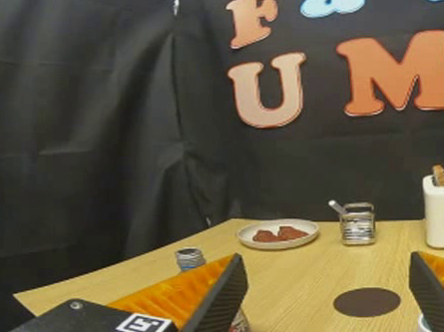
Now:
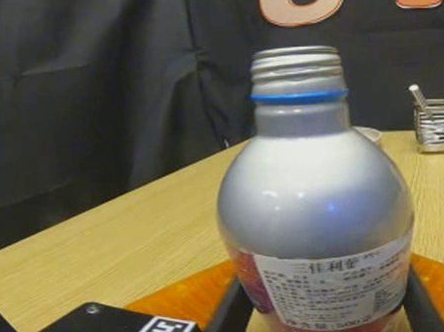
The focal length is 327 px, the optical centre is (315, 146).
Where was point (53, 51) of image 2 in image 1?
[63, 134]
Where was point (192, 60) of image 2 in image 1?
[179, 149]
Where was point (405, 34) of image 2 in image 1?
[352, 139]
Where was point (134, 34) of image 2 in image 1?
[131, 123]
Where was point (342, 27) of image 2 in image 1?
[302, 131]
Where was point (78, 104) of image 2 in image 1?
[84, 181]
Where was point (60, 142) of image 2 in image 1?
[69, 210]
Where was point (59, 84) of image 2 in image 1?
[68, 163]
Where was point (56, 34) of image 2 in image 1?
[65, 120]
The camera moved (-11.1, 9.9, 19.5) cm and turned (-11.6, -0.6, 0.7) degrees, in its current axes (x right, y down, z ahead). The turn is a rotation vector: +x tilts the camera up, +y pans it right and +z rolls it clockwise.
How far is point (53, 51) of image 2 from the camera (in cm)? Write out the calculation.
Match in image 1: (63, 134)
Lens distortion: too large to triangulate
Estimated depth ~ 67.4 cm
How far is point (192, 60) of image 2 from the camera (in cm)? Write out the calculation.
Match in image 1: (179, 149)
Lens distortion: too large to triangulate
Estimated depth ~ 100.4 cm
